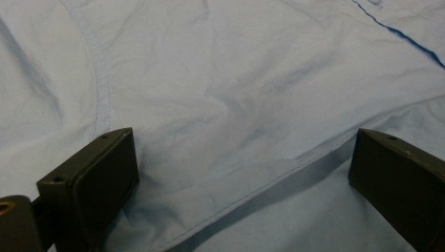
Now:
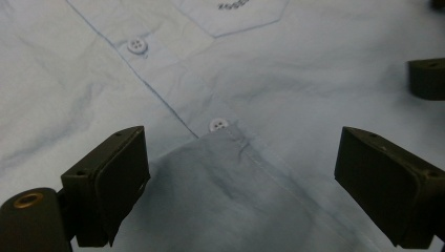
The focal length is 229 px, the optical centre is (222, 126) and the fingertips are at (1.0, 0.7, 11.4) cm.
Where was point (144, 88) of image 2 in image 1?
[388, 34]
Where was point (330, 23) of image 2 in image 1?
out of view
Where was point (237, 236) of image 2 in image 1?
out of view
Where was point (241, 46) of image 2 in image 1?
out of view
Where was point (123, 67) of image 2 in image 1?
[362, 14]
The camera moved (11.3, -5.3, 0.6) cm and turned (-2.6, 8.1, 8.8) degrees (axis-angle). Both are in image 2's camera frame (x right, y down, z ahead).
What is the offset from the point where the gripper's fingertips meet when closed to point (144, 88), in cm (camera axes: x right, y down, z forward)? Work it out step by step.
Match in image 1: (388, 34)
Lens distortion: small
Without the rotation = (388, 34) rotated by (2.6, -8.1, -8.8) degrees = (331, 9)
Disparity in x = 331 - 144 = 187 px
Pixels from centre = 331 - 222 = 109 px
Depth = (focal length · move right - pixels from centre · move ahead) / disparity = (229 · 11.3 - 109 · 0.6) / 187 = (2587.7 - 65.4) / 187 = 2522.3 / 187 = 13.5 cm
Right of the camera = (x - centre x) · depth / focal length = (144 - 222) · 13.5 / 229 = -4.6 cm
Down from the camera = (y - centre y) · depth / focal length = (88 - 126) · 13.5 / 229 = -2.2 cm
Offset = (right, down, depth) - fingertips = (-4.6, -2.2, 13.5) - (1.0, 0.7, 11.4) = (-5.6, -2.9, 2.1) cm
Would the fingertips close on that exact spot? no
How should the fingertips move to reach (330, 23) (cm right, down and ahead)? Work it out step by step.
Match in image 1: out of view, so can't triangulate
Depth by eye ≈ 16.1 cm
Right of the camera = (x - centre x) · depth / focal length = (330 - 222) · 16.1 / 229 = 7.6 cm
Down from the camera = (y - centre y) · depth / focal length = (23 - 126) · 16.1 / 229 = -7.2 cm
Offset = (right, down, depth) - fingertips = (7.6, -7.2, 16.1) - (1.0, 0.7, 11.4) = (6.6, -7.9, 4.7) cm
Would the fingertips close on that exact spot? no
